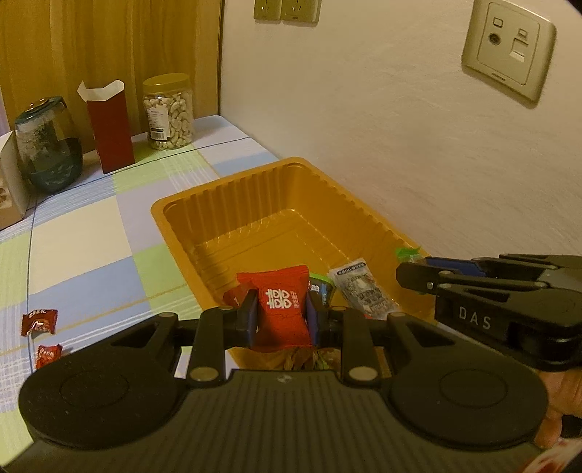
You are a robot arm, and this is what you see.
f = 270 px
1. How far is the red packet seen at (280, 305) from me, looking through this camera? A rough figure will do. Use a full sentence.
The camera sees the red packet seen at (280, 305) at a depth of 14 cm.
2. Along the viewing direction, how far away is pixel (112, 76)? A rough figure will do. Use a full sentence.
From the viewpoint of this photo, pixel (112, 76) is 41 cm away.
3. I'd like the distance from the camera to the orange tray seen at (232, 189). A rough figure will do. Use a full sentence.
As far as I can tell, the orange tray seen at (232, 189) is 32 cm from the camera.
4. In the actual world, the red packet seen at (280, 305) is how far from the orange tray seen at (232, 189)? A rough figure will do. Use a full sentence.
The 3D distance between the red packet seen at (280, 305) and the orange tray seen at (232, 189) comes to 21 cm.
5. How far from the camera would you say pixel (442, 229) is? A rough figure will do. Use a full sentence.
Seen from the camera, pixel (442, 229) lies at a depth of 27 cm.
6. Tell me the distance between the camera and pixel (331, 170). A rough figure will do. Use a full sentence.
In this image, the depth of pixel (331, 170) is roughly 40 cm.
